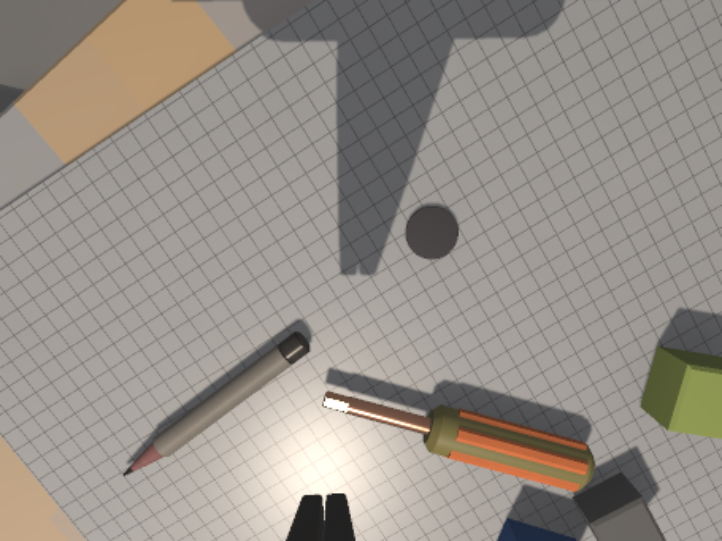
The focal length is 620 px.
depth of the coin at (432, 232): 0.25 m
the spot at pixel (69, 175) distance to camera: 0.25 m
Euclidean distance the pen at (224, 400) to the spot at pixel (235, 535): 0.07 m
